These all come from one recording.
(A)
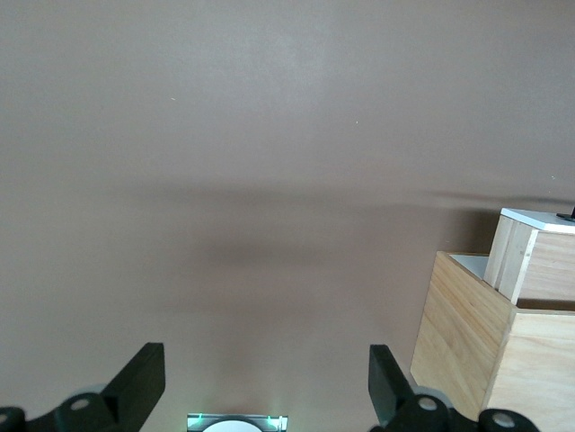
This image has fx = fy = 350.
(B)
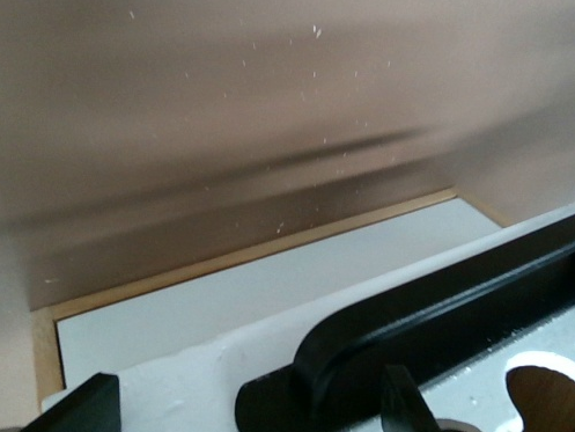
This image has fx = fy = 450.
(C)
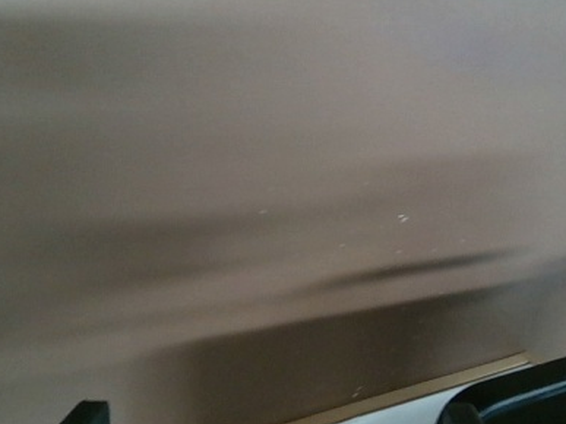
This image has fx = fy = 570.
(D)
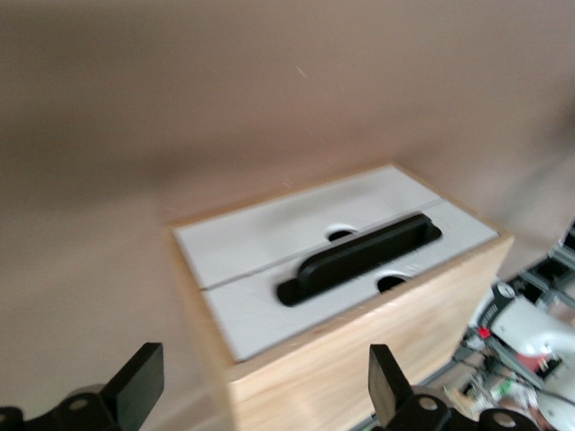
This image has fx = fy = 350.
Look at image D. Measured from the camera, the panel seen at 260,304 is 31.1 cm away.
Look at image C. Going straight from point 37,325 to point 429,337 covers 28.2 cm.
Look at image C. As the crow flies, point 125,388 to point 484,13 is 31.1 cm.
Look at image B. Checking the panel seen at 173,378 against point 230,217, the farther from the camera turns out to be point 230,217.
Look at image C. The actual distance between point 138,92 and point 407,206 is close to 19.1 cm.
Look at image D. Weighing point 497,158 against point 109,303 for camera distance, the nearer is point 109,303.
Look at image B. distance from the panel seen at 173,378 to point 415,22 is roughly 25.6 cm
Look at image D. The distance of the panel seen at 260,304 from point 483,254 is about 24.7 cm.
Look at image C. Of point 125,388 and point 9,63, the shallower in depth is point 9,63.
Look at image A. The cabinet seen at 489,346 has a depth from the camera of 45.0 cm.
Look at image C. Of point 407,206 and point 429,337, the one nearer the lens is point 407,206.
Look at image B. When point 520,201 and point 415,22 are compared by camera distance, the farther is point 520,201.
